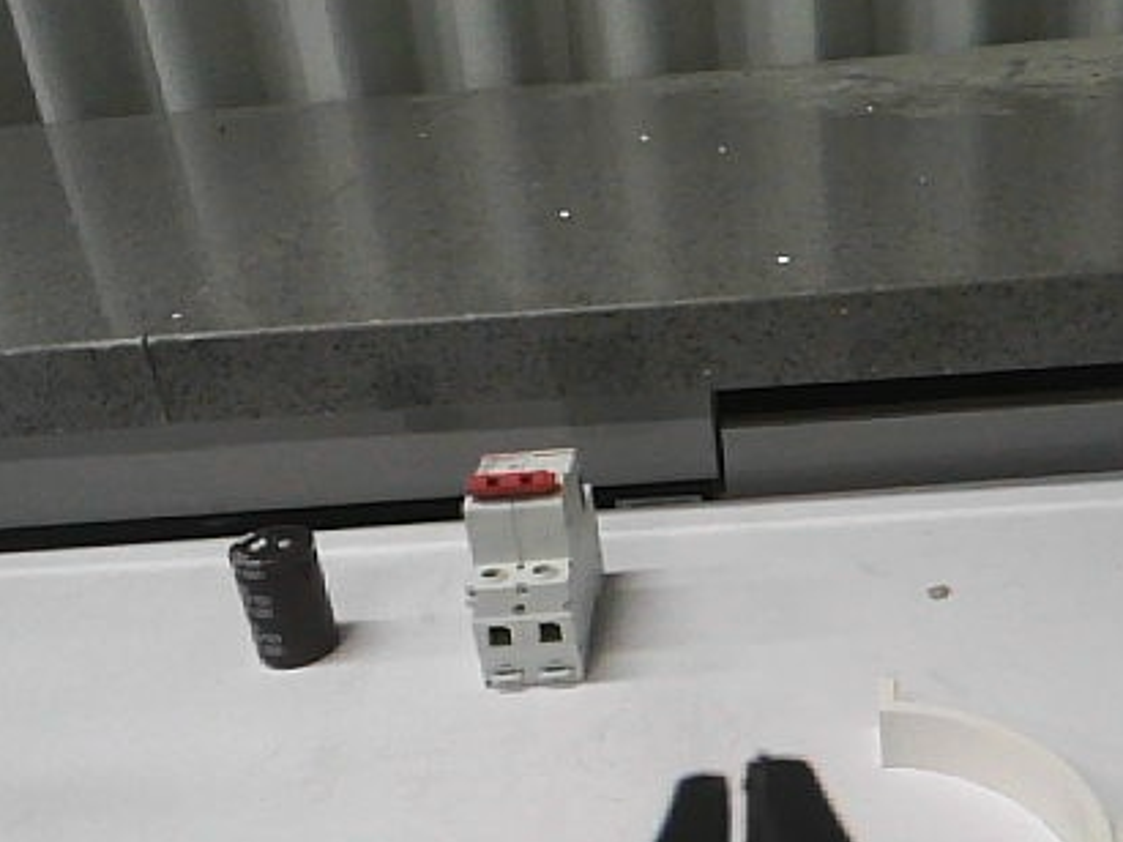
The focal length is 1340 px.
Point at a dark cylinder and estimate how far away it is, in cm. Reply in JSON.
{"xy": [282, 589], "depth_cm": 48.9}
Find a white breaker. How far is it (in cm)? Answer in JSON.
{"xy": [531, 507], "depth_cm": 46.1}
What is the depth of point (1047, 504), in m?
0.57
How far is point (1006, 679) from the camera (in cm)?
45.6
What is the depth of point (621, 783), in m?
0.42
